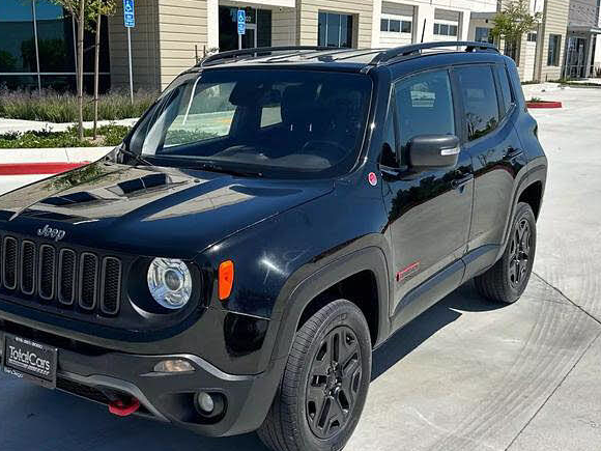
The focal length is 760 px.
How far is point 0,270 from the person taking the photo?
3.33 metres

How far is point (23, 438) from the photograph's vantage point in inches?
143

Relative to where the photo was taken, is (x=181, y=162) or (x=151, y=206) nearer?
(x=151, y=206)

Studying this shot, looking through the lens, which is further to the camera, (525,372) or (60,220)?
(525,372)

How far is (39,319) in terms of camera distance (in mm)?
3114

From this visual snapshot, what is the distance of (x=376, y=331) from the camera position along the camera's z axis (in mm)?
3817

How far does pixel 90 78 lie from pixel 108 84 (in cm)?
110

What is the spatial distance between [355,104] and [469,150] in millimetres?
1125

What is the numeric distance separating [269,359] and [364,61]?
1.89 m

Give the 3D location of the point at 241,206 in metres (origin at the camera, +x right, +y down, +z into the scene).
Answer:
(-0.25, -0.08, 3.24)

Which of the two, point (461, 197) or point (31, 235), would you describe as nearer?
point (31, 235)

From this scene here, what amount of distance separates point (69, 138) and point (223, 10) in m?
13.8

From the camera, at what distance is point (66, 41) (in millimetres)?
22313

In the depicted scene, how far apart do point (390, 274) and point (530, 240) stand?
2.57 metres

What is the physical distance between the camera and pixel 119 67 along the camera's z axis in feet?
79.3

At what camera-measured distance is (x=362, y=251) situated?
351 centimetres

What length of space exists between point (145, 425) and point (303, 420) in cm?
102

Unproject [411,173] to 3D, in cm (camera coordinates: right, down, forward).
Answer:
(58, -27, 405)

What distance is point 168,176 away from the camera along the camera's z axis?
381 centimetres

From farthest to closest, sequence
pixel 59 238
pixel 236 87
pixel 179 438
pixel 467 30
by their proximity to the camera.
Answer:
1. pixel 467 30
2. pixel 236 87
3. pixel 179 438
4. pixel 59 238

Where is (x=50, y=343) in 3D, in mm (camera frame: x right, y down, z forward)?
(-1060, 501, 3120)

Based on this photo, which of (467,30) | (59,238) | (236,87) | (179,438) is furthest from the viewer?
(467,30)

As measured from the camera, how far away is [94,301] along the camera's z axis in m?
3.01
